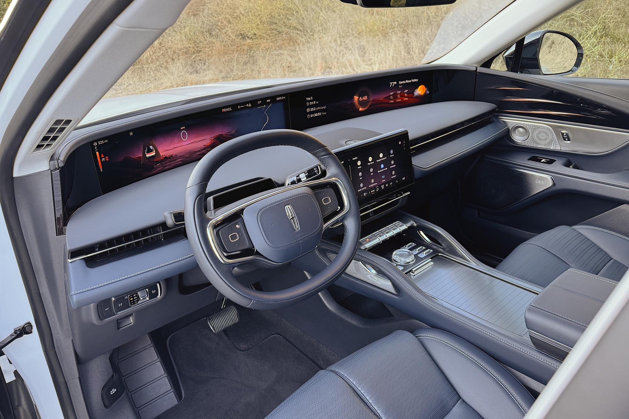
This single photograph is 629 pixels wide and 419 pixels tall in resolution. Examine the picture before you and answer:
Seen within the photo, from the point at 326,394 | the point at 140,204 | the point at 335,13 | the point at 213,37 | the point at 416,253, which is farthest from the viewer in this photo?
the point at 335,13

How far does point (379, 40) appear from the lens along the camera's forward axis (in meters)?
2.98

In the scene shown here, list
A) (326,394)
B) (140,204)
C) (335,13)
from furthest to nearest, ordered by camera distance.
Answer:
(335,13), (140,204), (326,394)

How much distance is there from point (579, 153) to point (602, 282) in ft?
4.67

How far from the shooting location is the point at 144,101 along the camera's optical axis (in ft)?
5.70

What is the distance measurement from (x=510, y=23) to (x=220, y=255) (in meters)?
2.13

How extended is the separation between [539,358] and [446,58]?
2.04 metres

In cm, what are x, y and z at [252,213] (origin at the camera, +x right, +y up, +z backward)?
(-16, -1, -116)

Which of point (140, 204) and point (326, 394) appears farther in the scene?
point (140, 204)

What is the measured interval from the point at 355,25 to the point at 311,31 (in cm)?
34

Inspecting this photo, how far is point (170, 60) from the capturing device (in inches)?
79.1

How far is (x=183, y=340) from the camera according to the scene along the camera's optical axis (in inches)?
85.7

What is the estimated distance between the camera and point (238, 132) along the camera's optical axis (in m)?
1.83

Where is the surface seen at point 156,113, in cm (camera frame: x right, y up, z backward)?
(-55, 33, -154)

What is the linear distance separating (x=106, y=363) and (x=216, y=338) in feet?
1.86

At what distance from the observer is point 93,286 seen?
3.97 feet

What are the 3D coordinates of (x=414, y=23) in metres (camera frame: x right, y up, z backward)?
(0.65, 1.21, -2.88)

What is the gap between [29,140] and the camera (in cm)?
105

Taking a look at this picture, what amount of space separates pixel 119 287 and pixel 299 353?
3.64 ft

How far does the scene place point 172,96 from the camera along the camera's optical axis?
73.1 inches

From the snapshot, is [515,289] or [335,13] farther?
[335,13]

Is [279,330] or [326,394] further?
[279,330]

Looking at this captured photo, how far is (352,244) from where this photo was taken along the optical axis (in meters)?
1.30
